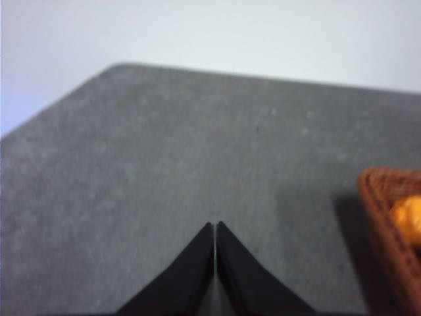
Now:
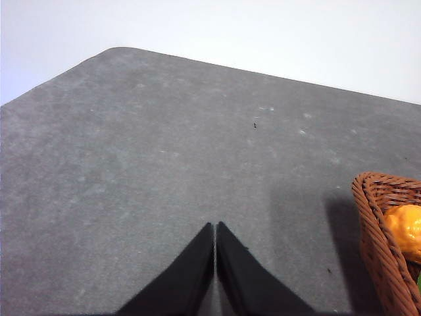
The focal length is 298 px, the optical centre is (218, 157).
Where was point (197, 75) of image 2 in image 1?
[198, 84]
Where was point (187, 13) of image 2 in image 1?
[183, 25]
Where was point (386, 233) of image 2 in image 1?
[392, 225]
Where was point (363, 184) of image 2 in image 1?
[368, 180]
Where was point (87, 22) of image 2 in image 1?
[87, 43]
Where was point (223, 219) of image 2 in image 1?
[230, 223]
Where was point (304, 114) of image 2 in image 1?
[307, 114]
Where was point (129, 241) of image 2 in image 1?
[140, 252]
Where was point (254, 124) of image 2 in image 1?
[257, 127]
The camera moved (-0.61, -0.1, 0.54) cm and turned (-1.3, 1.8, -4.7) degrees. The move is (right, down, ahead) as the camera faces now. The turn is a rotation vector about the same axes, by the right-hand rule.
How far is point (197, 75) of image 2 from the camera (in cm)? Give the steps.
Same point in image 1: (198, 84)
Lens distortion: small
Without the rotation = (198, 84) rotated by (1.3, -1.8, 4.7) degrees = (195, 75)
Parallax in x = 195 - 197 = -2 px, too small to triangulate
Depth: about 64.6 cm
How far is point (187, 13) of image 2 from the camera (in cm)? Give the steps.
Same point in image 1: (183, 25)
Lens distortion: small
Without the rotation = (183, 25) rotated by (1.3, -1.8, 4.7) degrees = (184, 13)
Parallax in x = 184 - 187 = -3 px, too small to triangulate
Depth: about 67.9 cm
